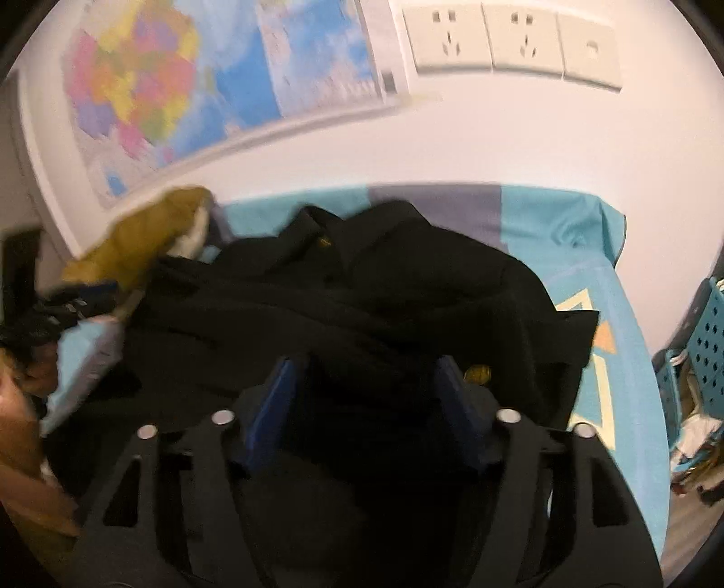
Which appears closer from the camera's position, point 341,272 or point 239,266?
point 341,272

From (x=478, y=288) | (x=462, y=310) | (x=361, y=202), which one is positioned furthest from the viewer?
(x=361, y=202)

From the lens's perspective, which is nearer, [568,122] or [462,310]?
[462,310]

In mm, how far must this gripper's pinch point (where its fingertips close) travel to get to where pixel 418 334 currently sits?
42

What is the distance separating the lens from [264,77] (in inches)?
10.44

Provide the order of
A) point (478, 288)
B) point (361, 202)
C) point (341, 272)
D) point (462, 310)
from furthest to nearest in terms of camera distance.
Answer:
1. point (361, 202)
2. point (341, 272)
3. point (478, 288)
4. point (462, 310)

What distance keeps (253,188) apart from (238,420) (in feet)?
1.344

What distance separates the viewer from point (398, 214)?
0.834 feet

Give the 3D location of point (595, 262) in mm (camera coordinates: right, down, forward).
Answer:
(244, -33, 220)

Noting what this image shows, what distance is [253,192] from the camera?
1.318 feet

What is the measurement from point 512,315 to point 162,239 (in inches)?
16.57

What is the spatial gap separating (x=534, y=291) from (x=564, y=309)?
5.7cm

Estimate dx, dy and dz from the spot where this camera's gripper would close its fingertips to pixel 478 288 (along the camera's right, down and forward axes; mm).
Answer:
(78, -40, 53)

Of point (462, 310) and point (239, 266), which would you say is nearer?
point (462, 310)

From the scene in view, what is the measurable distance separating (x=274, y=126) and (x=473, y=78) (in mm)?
261

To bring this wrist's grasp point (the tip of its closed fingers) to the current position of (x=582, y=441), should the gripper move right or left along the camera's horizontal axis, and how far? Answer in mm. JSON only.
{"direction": "right", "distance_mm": 62}

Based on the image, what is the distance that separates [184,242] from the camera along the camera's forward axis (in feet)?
1.141

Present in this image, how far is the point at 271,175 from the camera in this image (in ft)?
1.223

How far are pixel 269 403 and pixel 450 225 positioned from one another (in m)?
0.308

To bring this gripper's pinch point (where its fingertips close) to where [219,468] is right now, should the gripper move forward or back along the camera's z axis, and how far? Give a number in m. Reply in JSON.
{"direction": "back", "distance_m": 0.078}

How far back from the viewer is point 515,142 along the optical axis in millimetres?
255

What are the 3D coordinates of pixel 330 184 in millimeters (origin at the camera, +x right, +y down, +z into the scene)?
(-48, -151, 362)

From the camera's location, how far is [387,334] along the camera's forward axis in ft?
0.527

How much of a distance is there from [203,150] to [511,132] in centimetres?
45.4

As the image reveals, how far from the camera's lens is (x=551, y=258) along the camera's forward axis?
0.789ft

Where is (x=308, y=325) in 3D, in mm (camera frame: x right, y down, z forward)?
(-34, 19, 165)

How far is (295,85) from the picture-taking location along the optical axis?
0.269 meters
